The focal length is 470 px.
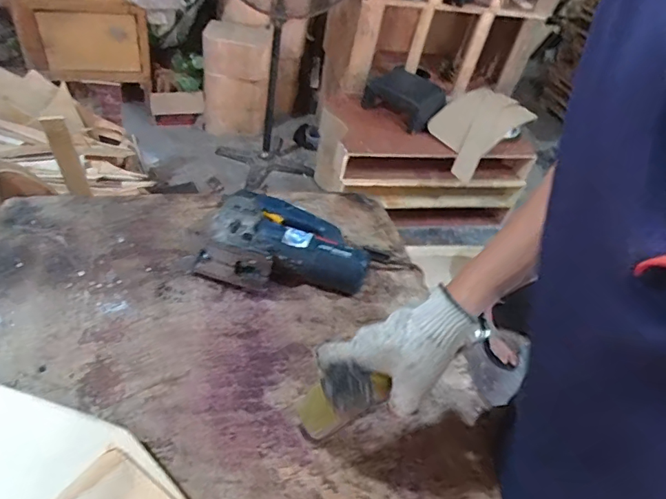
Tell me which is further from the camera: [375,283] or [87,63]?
[87,63]

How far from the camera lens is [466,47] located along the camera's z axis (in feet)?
6.559

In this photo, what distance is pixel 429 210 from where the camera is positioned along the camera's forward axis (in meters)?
1.927

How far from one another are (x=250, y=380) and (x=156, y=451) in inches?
5.18

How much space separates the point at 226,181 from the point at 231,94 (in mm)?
432

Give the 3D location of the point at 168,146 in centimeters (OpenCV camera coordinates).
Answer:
(-74.7, -46.8, 207.4)

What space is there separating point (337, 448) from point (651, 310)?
15.51 inches

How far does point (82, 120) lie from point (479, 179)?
1418 mm

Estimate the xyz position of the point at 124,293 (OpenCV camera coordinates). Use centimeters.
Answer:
(-28.7, 6.0, 62.3)

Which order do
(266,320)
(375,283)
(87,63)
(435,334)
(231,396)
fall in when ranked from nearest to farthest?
(435,334), (231,396), (266,320), (375,283), (87,63)

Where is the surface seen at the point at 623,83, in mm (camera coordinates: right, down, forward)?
(140, -81, 246)

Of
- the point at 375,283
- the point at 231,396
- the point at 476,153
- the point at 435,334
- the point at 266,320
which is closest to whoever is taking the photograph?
the point at 435,334

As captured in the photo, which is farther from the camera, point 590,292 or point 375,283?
point 375,283

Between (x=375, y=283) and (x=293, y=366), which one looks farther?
(x=375, y=283)

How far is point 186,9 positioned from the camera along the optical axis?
78.30 inches

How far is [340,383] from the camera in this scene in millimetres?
434

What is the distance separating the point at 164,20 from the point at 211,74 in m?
0.310

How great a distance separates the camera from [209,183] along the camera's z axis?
192.7cm

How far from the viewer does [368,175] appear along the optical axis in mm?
1724

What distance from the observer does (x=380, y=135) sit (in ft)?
5.658

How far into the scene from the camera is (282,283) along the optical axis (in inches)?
26.73

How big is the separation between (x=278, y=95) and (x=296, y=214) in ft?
4.775

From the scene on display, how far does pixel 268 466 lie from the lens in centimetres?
50.6
